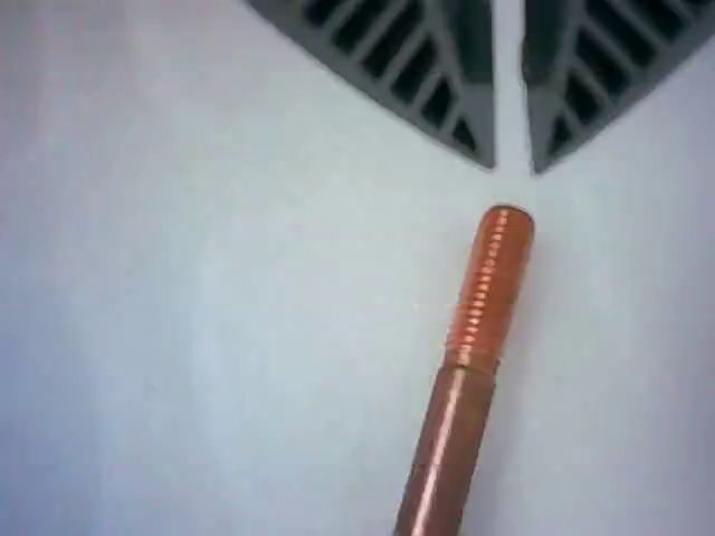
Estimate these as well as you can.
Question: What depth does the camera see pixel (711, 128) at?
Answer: 17.2 cm

